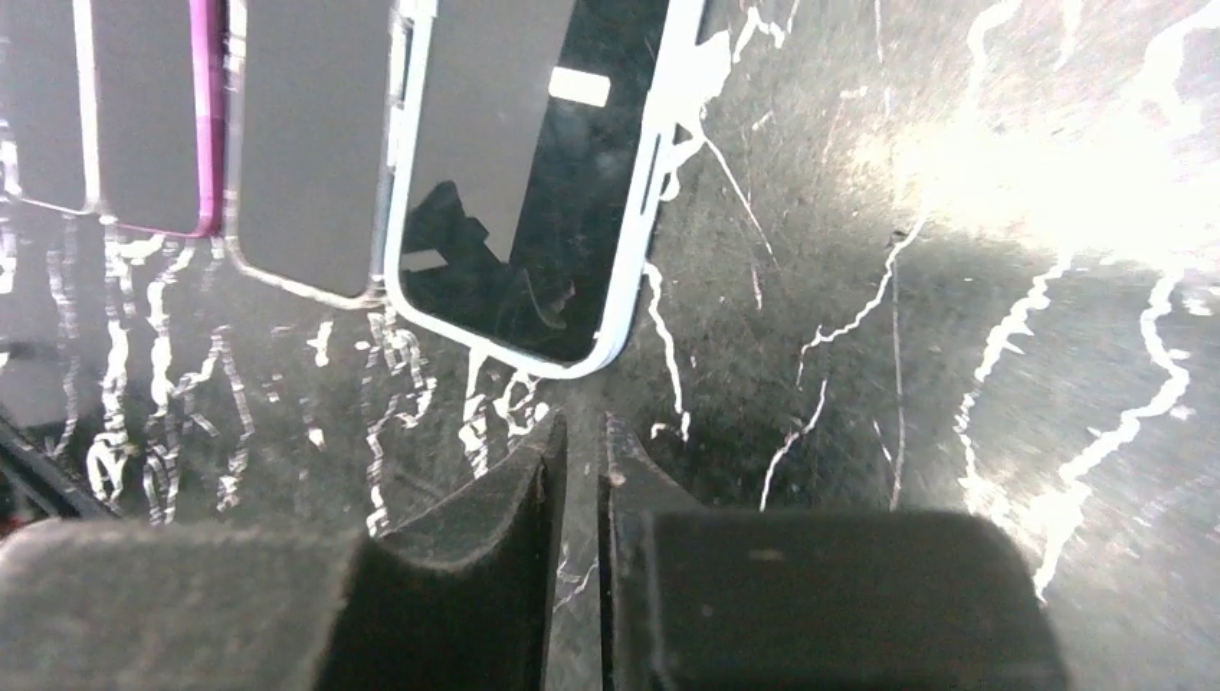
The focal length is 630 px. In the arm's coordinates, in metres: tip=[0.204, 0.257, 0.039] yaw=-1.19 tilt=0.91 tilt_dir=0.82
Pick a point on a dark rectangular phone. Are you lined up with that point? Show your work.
Dark rectangular phone: pixel (307, 169)
Going straight down, the gripper lands at: (617, 412)
Gap right in the picture ≈ -0.102 m
Gap up in the picture ≈ 0.072 m
Picture right, in the arm's axes = (cos(yaw), sin(yaw)) = (cos(-1.19), sin(-1.19)) = (0.372, -0.928)
Picture up, in the arm's axes = (-sin(yaw), cos(yaw)) = (0.928, 0.372)
Move = gap right × picture right + gap up × picture up = -0.102 × (0.372, -0.928) + 0.072 × (0.928, 0.372) = (0.029, 0.121) m
Target = tip + move = (0.204, 0.257) + (0.029, 0.121) = (0.233, 0.378) m
Distance to move = √(0.029² + 0.121²) = 0.124 m
Lined up (within 0.02 m)? 0.124 ≥ 0.02, so no
